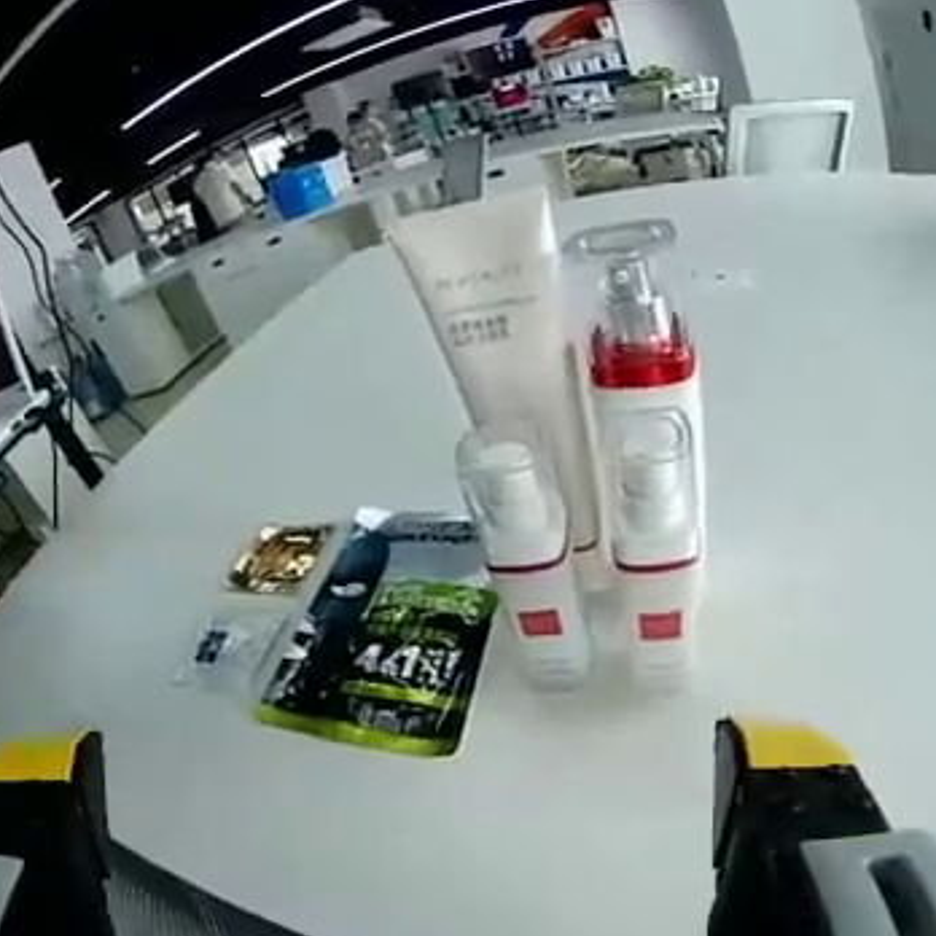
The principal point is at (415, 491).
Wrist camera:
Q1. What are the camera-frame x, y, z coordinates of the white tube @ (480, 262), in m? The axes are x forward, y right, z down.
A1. (0.185, 0.026, -0.077)

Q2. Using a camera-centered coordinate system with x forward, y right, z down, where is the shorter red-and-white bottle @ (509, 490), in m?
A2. (0.168, 0.031, 0.003)

